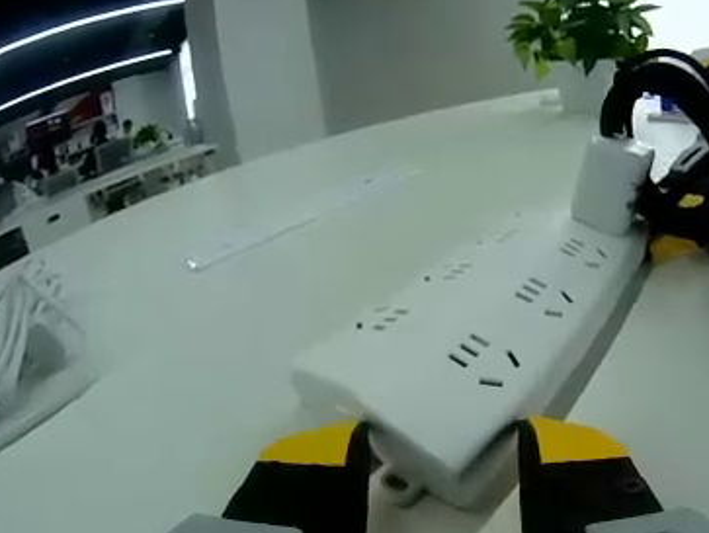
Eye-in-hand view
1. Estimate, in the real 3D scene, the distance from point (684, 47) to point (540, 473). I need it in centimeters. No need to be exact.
233 centimeters.
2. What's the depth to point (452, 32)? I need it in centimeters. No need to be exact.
229 centimeters.
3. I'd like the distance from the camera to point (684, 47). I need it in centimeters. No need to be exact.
136 centimeters.
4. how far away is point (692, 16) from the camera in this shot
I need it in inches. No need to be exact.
49 inches.
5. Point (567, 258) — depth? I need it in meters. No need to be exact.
0.18 meters.
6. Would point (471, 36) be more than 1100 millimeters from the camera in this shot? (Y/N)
Y.
